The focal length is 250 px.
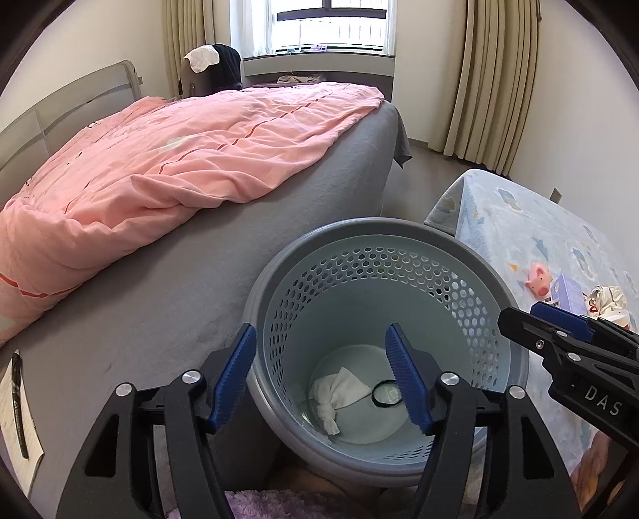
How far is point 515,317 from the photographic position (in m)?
0.109

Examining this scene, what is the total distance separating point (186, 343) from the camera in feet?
0.554

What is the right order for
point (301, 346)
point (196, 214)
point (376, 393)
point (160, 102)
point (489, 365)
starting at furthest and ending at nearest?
point (160, 102) → point (376, 393) → point (301, 346) → point (196, 214) → point (489, 365)

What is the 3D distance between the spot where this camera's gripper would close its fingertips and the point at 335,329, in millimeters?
253

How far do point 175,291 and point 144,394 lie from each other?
0.146m

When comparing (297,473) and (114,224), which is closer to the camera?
(114,224)

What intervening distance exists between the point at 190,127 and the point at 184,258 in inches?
11.05

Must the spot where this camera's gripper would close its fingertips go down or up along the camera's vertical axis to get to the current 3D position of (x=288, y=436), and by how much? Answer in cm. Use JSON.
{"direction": "down", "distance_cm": 6.8}

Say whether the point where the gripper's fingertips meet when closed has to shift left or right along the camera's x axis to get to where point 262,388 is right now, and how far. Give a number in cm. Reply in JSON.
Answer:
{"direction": "left", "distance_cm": 3.9}

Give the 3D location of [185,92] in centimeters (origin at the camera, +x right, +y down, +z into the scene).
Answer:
(-96.0, -128.1, 119.7)

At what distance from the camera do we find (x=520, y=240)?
28.9 centimetres

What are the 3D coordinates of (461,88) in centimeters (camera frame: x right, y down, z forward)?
(97.1, -127.0, 113.1)

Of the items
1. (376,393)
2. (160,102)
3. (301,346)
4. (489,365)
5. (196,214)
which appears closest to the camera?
(489,365)

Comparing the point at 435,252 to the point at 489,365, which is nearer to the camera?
the point at 489,365

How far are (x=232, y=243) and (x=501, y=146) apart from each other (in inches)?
79.53

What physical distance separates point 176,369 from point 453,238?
302 mm

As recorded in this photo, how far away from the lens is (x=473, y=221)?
1.146 ft

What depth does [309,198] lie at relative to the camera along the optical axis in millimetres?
311

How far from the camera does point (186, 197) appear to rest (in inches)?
8.34

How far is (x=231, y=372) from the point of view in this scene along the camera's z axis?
0.081m

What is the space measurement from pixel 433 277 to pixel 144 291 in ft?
1.065

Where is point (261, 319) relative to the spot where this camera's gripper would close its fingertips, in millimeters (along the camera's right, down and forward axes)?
(-48, 4, 65)

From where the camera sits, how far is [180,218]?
0.228 m

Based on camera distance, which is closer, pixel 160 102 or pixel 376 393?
pixel 376 393

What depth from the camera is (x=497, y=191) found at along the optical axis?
0.393 meters

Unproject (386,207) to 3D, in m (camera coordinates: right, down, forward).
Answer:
(0.322, -0.321, 1.150)

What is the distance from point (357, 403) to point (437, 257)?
0.264 meters
